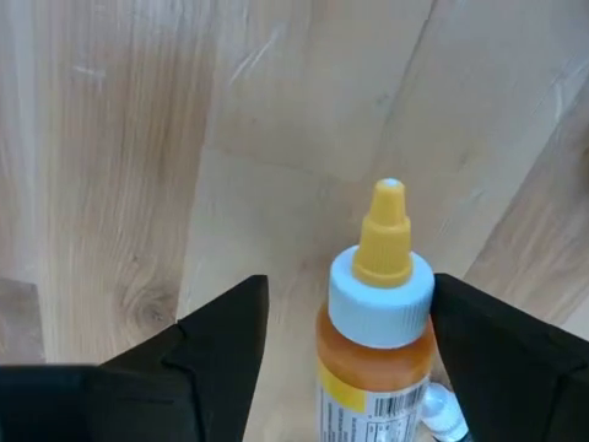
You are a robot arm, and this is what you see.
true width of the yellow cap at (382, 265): 1 centimeter.
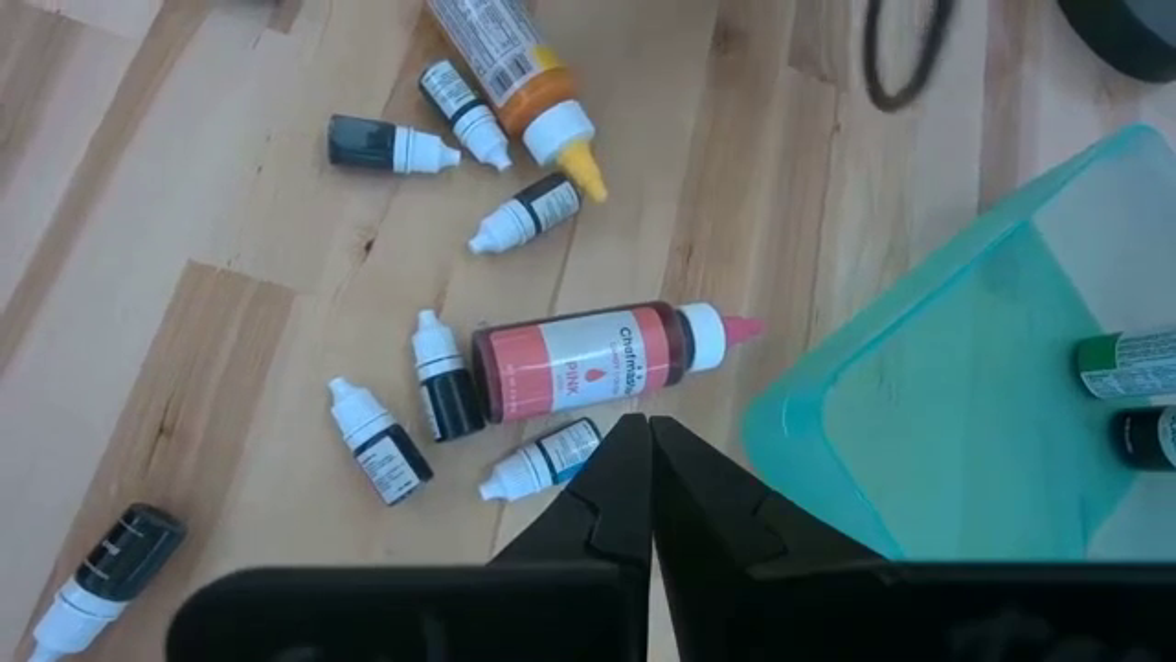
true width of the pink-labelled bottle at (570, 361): 3 centimeters.
